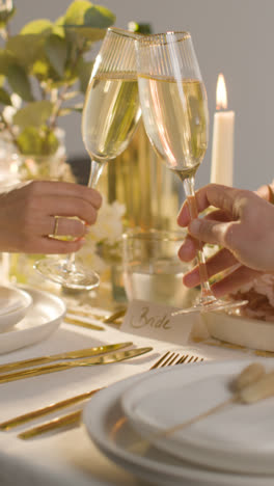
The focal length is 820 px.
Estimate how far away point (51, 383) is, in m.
0.650
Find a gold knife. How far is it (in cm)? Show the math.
Pixel: (53, 425)
Edge pixels: (18, 436), (81, 415)
Size in the image = √((81 − 18)² + (436 − 415)²) = 66 px
Actual size ≈ 4.6 cm
Distance from the camera = focal length × actual size ÷ size in the image = 820 × 4.6 ÷ 66 = 57.2 cm
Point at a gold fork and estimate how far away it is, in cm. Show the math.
Pixel: (77, 399)
Edge pixels: (0, 428), (199, 357)
Size in the image = √((199 − 0)² + (428 − 357)²) = 211 px
Actual size ≈ 14.8 cm
Distance from the camera = focal length × actual size ÷ size in the image = 820 × 14.8 ÷ 211 = 57.5 cm
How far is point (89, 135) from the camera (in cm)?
78.1
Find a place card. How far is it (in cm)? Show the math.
Pixel: (158, 322)
Edge pixels: (125, 316), (197, 324)
Size in the image = √((197 − 125)² + (324 − 316)²) = 72 px
Actual size ≈ 7.0 cm
Distance from the camera = focal length × actual size ÷ size in the image = 820 × 7.0 ÷ 72 = 79.7 cm
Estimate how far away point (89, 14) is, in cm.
103.1
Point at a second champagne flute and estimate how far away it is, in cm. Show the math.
Pixel: (176, 124)
Edge pixels: (162, 34), (210, 308)
Size in the image = √((210 − 162)² + (308 − 34)²) = 278 px
Actual size ≈ 23.6 cm
Distance from the camera = focal length × actual size ÷ size in the image = 820 × 23.6 ÷ 278 = 69.6 cm
